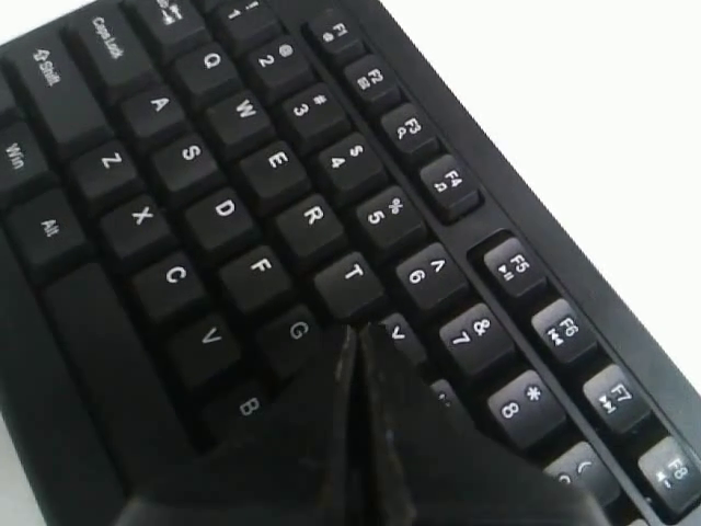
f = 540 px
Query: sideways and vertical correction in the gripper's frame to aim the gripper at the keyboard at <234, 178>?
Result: The alignment correction needed for the keyboard at <234, 178> in the gripper's own frame is 3.2cm left and 3.9cm up.
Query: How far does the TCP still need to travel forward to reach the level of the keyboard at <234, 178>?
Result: 4.2cm.
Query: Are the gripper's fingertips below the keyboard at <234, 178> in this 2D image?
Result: Yes.
